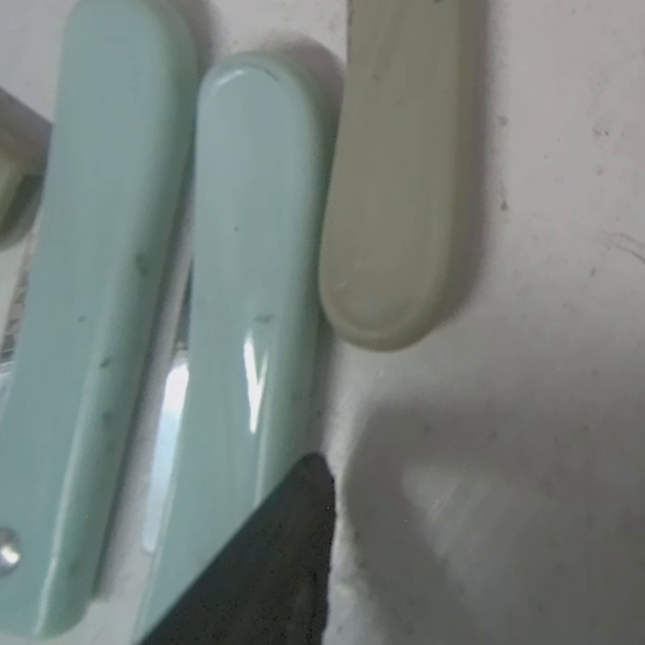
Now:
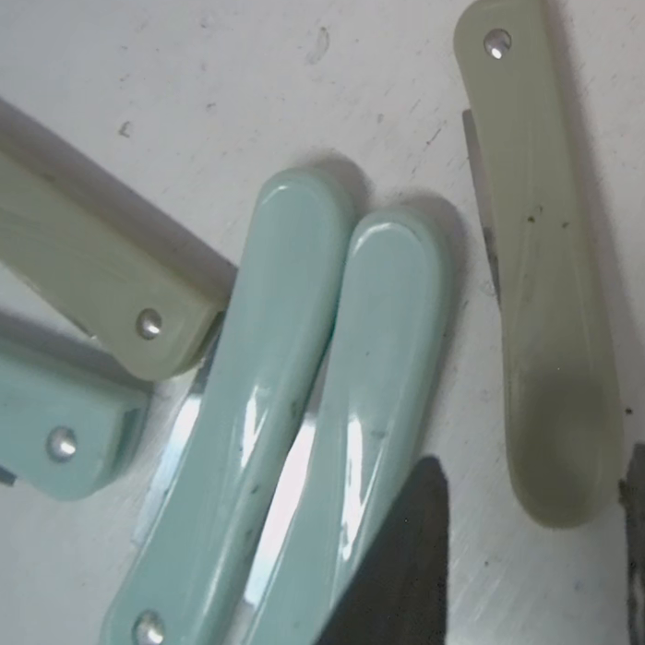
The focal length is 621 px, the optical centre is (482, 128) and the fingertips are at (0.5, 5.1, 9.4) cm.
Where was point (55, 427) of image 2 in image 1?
out of view
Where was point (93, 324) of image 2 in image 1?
out of view
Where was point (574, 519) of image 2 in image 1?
[396, 338]
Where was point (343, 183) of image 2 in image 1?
out of view
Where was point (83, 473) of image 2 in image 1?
out of view
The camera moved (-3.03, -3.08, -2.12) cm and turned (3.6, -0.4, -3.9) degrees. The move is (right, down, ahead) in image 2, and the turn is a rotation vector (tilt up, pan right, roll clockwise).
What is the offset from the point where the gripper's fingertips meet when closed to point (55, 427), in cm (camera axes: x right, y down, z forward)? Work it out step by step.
Match in image 1: out of view, so can't triangulate
Estimated depth ≈ 12.6 cm
Right of the camera ≈ -8.7 cm
Down from the camera ≈ 5.7 cm
Offset = (right, down, depth) - fingertips = (-8.7, 5.7, 12.6) - (0.5, 5.1, 9.4) = (-9.2, 0.6, 3.2) cm
If I closed now, would that point be between the fingertips? no
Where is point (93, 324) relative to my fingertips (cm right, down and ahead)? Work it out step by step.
Match in image 1: out of view, so can't triangulate
Estimated depth ≈ 13.0 cm
Right of the camera ≈ -8.2 cm
Down from the camera ≈ 3.8 cm
Offset = (right, down, depth) - fingertips = (-8.2, 3.8, 13.0) - (0.5, 5.1, 9.4) = (-8.7, -1.3, 3.6) cm
If I closed now, would that point be between the fingertips? no
